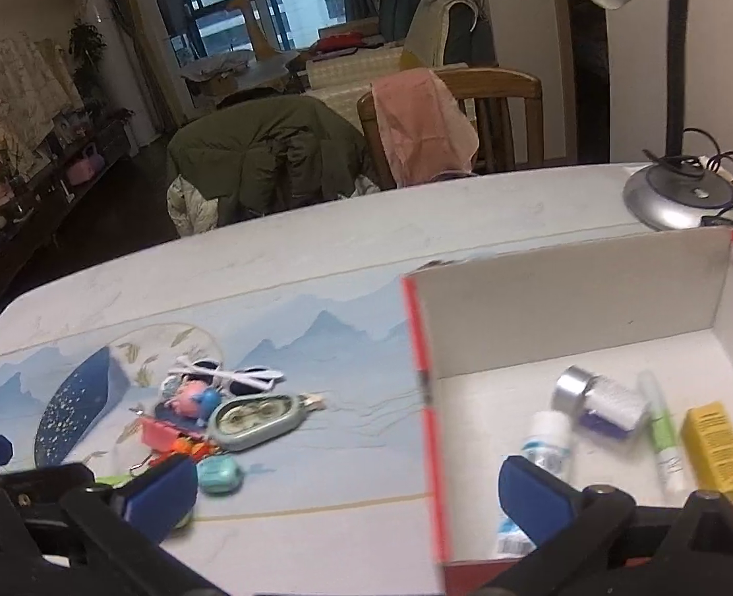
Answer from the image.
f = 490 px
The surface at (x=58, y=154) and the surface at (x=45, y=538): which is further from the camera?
the surface at (x=58, y=154)
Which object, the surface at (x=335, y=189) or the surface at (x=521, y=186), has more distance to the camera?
the surface at (x=335, y=189)
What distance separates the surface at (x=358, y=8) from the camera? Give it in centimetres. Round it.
around 419 centimeters
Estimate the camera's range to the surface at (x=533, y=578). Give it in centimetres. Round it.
around 6 centimeters
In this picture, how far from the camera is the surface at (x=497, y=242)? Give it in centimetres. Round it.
around 54 centimeters
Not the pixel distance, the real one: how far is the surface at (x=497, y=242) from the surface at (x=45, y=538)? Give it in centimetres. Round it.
around 53 centimeters
